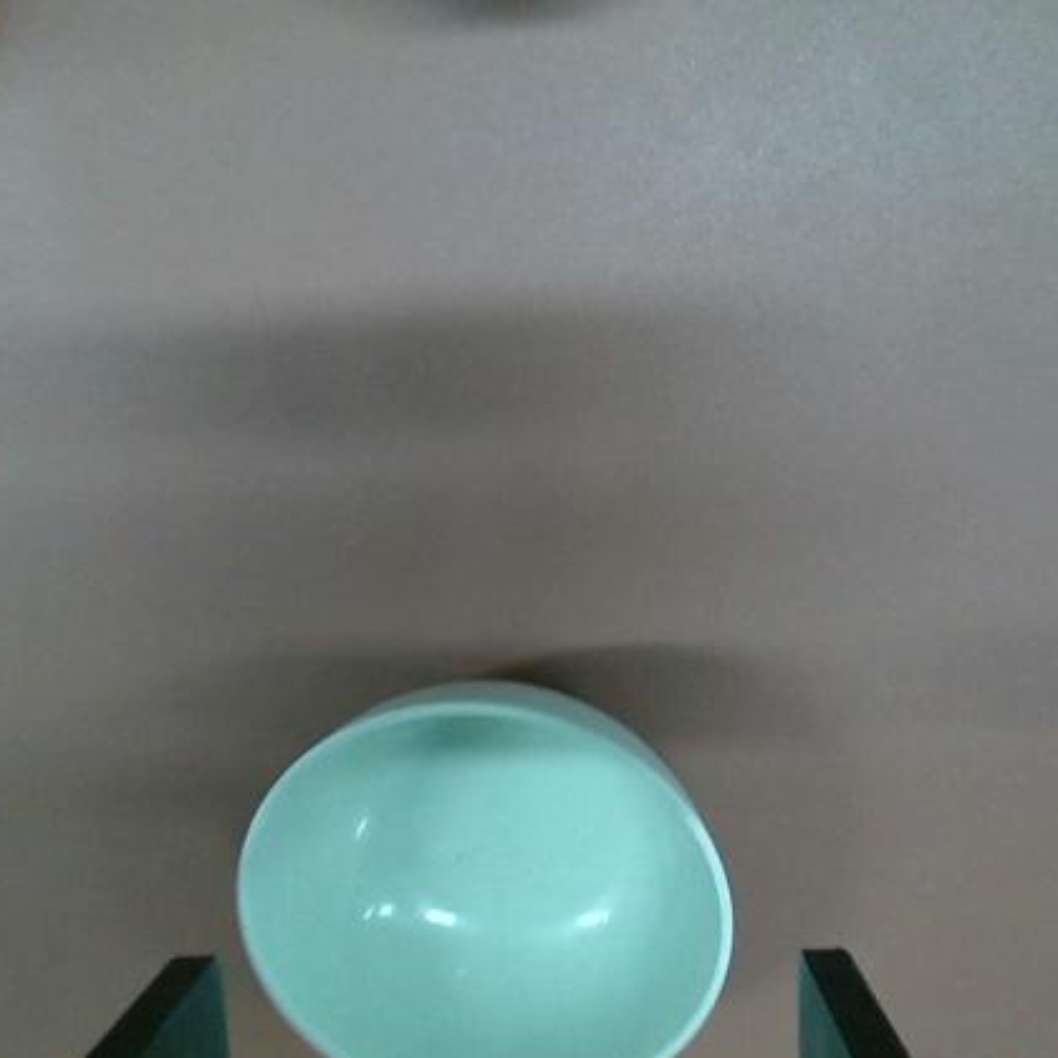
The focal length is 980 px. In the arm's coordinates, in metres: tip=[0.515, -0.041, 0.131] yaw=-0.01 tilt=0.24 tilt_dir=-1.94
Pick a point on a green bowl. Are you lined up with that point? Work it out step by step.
Green bowl: pixel (486, 895)
Spot straight below the gripper: (567, 707)
Offset right in the picture ≈ -0.029 m
Offset up in the picture ≈ -0.080 m
Picture right, in the arm's axes = (cos(yaw), sin(yaw)) = (cos(-0.01), sin(-0.01)) = (1.000, -0.010)
Picture up, in the arm's axes = (-sin(yaw), cos(yaw)) = (0.010, 1.000)
Move = offset right * picture right + offset up * picture up = -0.029 * (1.000, -0.010) + (-0.080) * (0.010, 1.000) = (-0.030, -0.080) m
New position = tip + move = (0.515, -0.041) + (-0.030, -0.080) = (0.485, -0.121) m
Distance to move = sqrt((-0.030)^2 + (-0.080)^2) = 0.085 m
Lined up (within 0.02 m)? 0.085 >= 0.02, so no
